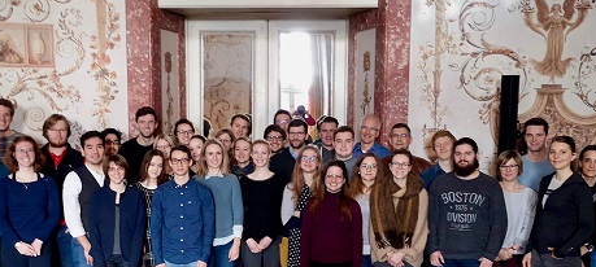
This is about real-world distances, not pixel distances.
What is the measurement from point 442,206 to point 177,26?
338 centimetres

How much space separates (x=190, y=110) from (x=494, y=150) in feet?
10.8

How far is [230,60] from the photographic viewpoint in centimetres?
559

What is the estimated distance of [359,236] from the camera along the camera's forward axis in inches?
136

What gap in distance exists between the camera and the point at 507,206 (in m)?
3.71

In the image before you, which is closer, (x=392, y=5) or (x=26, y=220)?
(x=26, y=220)

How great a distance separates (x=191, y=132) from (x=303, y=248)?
4.99 ft

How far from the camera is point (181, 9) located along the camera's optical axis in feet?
16.2

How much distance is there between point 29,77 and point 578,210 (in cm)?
479

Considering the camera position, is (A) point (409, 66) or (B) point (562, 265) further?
(A) point (409, 66)

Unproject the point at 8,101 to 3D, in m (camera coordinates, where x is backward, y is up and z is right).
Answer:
(-4.14, 0.28, -2.57)

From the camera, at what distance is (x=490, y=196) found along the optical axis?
3.55m

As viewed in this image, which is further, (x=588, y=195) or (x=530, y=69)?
(x=530, y=69)

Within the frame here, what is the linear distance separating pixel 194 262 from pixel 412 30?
297 cm

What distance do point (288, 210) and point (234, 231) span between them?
434mm

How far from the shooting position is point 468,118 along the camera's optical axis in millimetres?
4848

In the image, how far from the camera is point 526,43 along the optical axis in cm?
473

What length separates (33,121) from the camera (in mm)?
4583

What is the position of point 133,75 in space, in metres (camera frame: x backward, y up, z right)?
(-4.66, 0.57, -1.63)

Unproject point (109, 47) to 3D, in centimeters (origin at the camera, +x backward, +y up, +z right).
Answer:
(-460, 84, -184)

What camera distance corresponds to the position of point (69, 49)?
14.9 ft
